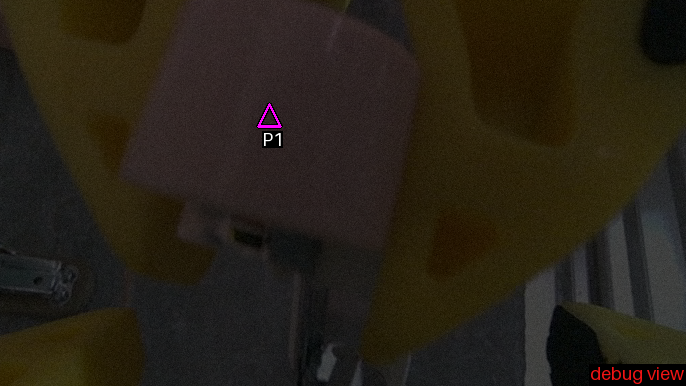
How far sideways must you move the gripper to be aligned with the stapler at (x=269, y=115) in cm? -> Left by 0.5 cm
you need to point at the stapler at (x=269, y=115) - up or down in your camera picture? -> Up
